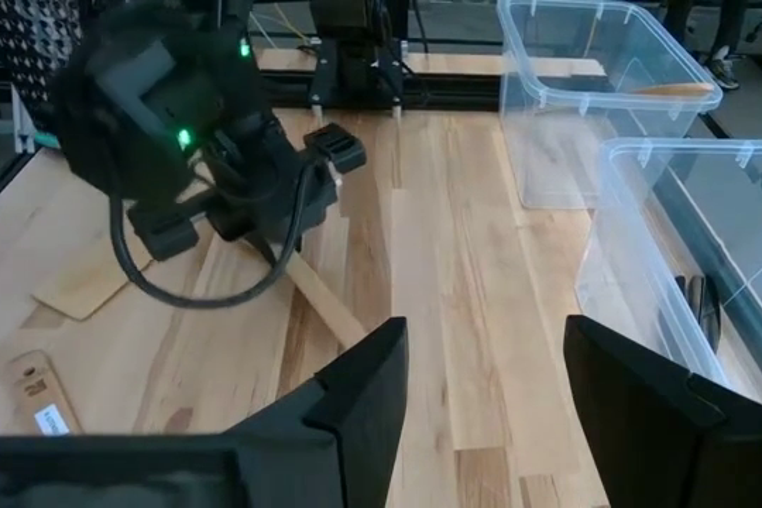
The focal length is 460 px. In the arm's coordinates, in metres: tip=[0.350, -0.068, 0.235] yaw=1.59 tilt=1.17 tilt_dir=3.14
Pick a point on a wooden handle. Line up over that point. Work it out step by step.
Wooden handle: at (35, 387)
Where the gripper would land: below the image
Offset right in the image ≈ -0.305 m
Offset up in the image ≈ 0.108 m
Image right, in the arm's axes = (cos(yaw), sin(yaw)) = (cos(1.59), sin(1.59)) = (-0.019, 1.000)
Image up, in the arm's axes = (-sin(yaw), cos(yaw)) = (-1.000, -0.019)
Move = offset right · image right + offset up · image up = -0.305 · (-0.019, 1.000) + 0.108 · (-1.000, -0.019) = (-0.102, -0.307) m
Target = tip + move = (0.350, -0.068) + (-0.102, -0.307) = (0.248, -0.375) m
Distance to move = √((-0.102)² + (-0.307)²) = 0.324 m
Already lined up (within 0.02 m)? 0.324 ≥ 0.02, so no
